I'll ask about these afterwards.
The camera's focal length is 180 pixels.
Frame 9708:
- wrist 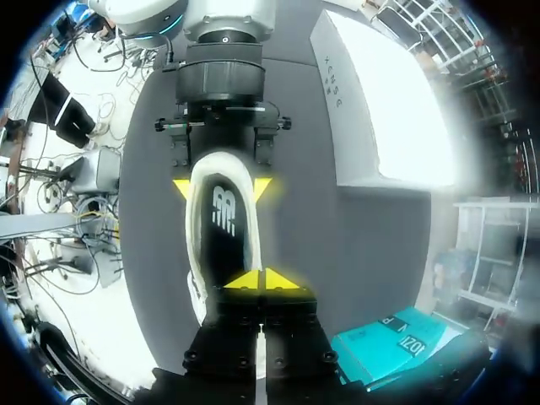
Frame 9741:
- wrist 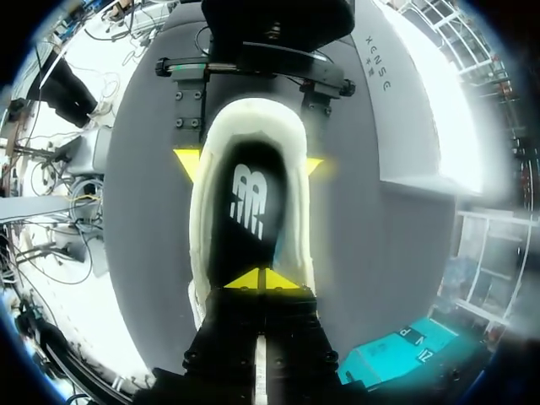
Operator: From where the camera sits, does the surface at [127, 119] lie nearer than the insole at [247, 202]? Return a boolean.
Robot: False
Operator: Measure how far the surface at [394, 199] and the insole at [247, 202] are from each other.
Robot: 21.8 centimetres
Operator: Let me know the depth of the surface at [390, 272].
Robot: 22.0 centimetres
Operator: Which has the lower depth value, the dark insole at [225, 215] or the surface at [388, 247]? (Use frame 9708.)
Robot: The dark insole at [225, 215]
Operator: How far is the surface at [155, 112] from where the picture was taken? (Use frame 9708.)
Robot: 24.0 centimetres
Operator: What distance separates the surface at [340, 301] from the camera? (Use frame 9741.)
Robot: 20.9 centimetres
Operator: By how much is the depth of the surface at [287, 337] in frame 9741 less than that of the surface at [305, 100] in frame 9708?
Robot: 21.4 centimetres
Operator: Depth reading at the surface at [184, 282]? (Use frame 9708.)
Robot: 24.4 centimetres
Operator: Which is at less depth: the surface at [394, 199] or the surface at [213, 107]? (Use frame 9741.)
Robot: The surface at [213, 107]
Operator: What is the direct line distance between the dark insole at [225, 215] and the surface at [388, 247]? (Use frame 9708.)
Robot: 32.4 centimetres
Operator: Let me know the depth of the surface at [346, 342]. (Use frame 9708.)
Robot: 24.5 centimetres
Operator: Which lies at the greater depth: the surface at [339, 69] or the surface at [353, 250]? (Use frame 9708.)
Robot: The surface at [353, 250]
